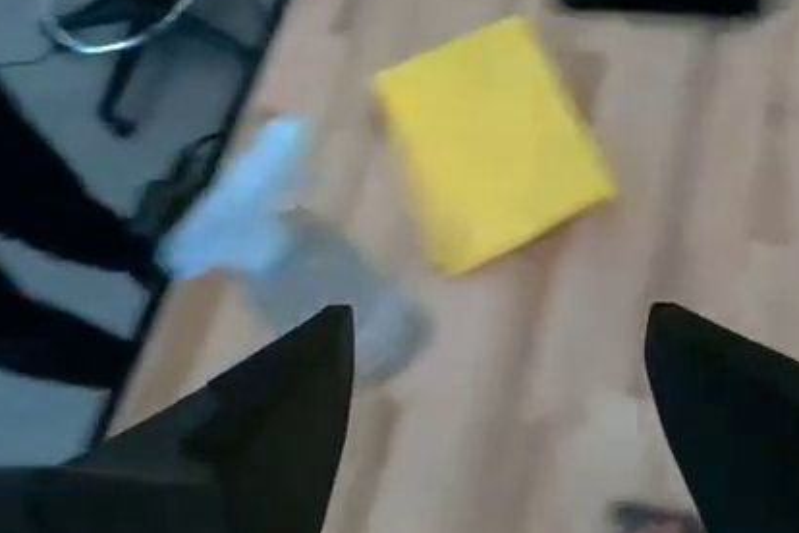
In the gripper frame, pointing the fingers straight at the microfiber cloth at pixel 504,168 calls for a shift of 36 millimeters right and 78 millimeters down.
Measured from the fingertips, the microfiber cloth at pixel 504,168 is 407 millimeters away.
